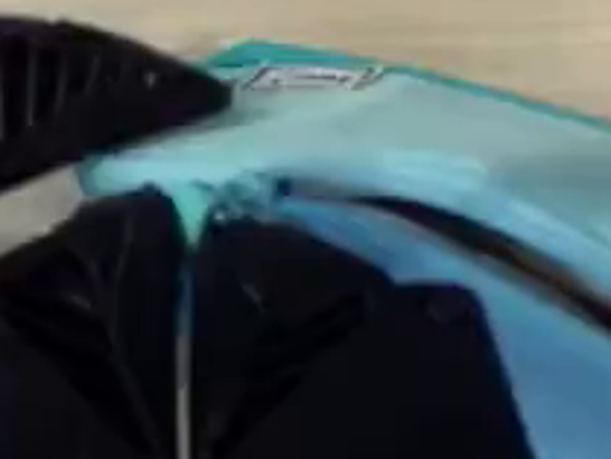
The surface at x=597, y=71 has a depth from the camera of 29.5 cm.
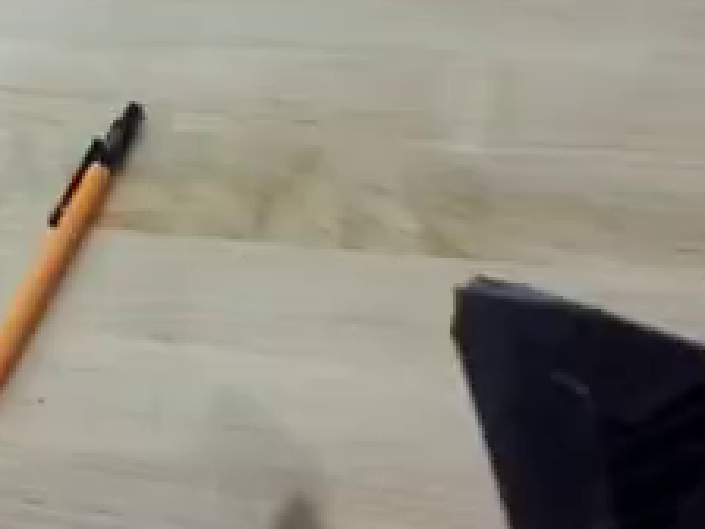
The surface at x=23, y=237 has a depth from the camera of 47.7 cm.
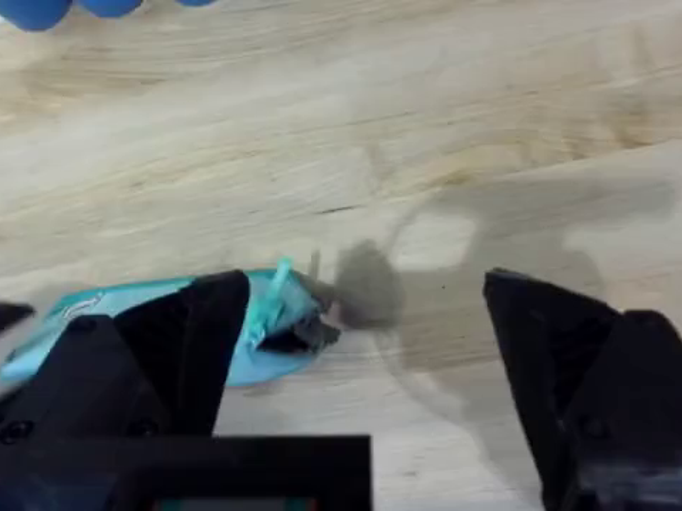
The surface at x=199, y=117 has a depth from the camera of 43.8 cm.
